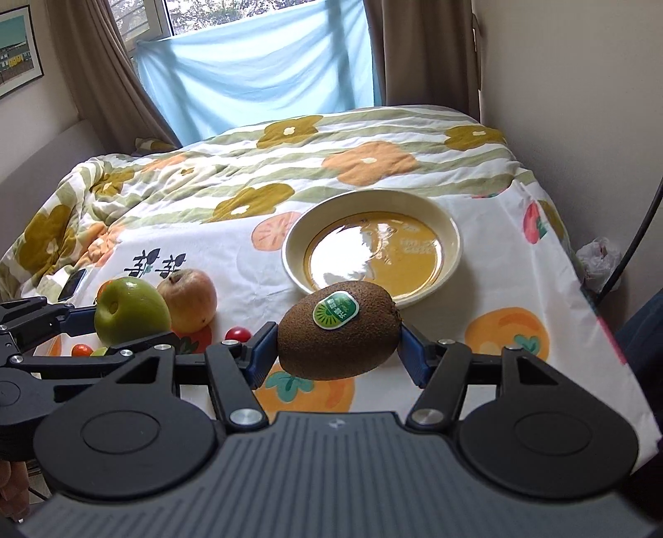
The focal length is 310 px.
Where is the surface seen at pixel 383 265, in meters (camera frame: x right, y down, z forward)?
(0.053, 0.010, 0.343)

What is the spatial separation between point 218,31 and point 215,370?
175.5 centimetres

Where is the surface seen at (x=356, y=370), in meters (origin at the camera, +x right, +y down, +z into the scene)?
(0.009, 0.048, 0.124)

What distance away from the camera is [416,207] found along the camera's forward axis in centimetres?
38.3

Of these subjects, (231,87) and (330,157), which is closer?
(330,157)

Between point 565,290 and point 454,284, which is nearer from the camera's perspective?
point 565,290

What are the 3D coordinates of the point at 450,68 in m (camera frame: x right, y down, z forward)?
(0.557, -0.908, 1.220)

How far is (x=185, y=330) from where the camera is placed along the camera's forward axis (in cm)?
29.9

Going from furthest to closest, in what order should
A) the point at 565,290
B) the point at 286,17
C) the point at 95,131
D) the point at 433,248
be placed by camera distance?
the point at 95,131 → the point at 286,17 → the point at 433,248 → the point at 565,290

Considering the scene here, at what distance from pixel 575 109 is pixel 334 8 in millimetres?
1205

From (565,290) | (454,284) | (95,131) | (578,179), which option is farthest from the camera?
(95,131)

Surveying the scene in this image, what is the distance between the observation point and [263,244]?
1.346 feet

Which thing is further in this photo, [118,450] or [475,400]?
[475,400]

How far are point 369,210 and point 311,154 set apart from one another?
68.1cm

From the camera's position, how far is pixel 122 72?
1.163 meters

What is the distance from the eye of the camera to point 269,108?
59.97 inches

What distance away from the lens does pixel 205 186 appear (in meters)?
1.013

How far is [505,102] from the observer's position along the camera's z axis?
103.1 centimetres

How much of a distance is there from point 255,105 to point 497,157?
50.51 inches

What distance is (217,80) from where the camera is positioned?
1.399m

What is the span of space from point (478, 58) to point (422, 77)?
0.298 meters

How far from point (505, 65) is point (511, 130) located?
279mm

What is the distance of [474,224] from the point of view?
0.375 meters
